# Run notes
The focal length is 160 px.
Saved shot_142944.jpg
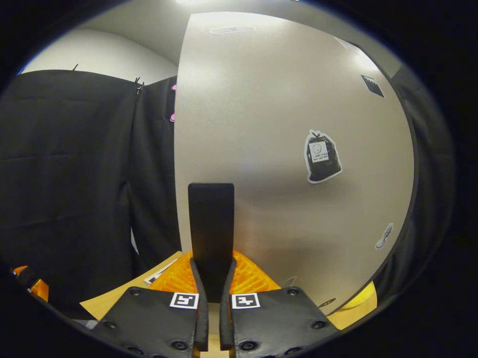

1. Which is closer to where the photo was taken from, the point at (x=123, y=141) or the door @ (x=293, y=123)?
The door @ (x=293, y=123).
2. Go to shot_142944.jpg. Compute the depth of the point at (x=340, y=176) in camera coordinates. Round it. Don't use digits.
Fourteen centimetres.
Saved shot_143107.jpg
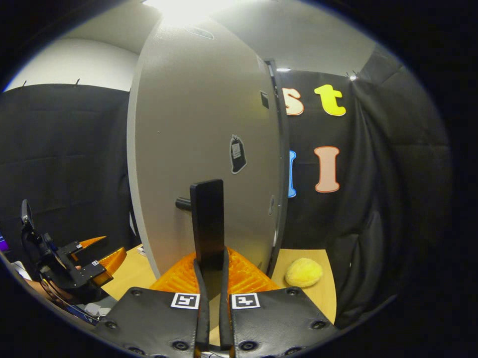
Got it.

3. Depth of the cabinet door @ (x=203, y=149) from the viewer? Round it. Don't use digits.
Fourteen centimetres.
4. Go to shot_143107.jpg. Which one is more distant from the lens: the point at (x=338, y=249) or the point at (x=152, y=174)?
The point at (x=338, y=249).
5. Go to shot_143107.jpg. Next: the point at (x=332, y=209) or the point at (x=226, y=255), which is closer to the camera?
The point at (x=226, y=255).
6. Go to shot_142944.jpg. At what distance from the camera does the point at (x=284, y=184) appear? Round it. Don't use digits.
Fifteen centimetres.
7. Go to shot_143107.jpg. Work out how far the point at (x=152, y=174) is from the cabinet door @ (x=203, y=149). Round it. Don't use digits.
Six centimetres.
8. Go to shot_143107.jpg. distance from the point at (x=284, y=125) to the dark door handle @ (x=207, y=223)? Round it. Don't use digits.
Thirty-five centimetres.
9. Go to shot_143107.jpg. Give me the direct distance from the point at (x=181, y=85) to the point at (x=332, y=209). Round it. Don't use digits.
One hundred four centimetres.
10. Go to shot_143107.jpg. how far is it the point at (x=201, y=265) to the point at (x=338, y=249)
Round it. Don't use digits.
One hundred fourteen centimetres.
